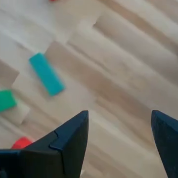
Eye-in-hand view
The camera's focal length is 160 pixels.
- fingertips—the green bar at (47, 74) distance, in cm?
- 20.2 centimetres
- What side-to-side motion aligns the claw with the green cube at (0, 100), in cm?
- Left by 18.4 centimetres
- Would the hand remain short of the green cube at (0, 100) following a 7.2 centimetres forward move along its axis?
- Yes
